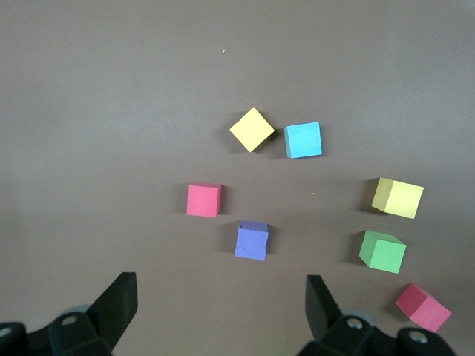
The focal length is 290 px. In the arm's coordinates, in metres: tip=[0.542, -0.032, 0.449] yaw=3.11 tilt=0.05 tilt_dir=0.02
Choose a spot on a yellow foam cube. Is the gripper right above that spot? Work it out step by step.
Yellow foam cube: pixel (251, 130)
Going straight down, the gripper lands at: (246, 190)
Error right in the picture ≈ 0.014 m
Error up in the picture ≈ 0.124 m
Picture right, in the arm's axes = (cos(yaw), sin(yaw)) = (cos(3.11), sin(3.11)) = (-1.000, 0.032)
Picture up, in the arm's axes = (-sin(yaw), cos(yaw)) = (-0.032, -1.000)
Move = error right × picture right + error up × picture up = 0.014 × (-1.000, 0.032) + 0.124 × (-0.032, -1.000) = (-0.018, -0.124) m
Goal = tip + move = (0.542, -0.032) + (-0.018, -0.124) = (0.524, -0.156) m
Length of the move = √((-0.018)² + (-0.124)²) = 0.125 m
Lined up (within 0.02 m)? 0.125 ≥ 0.02, so no
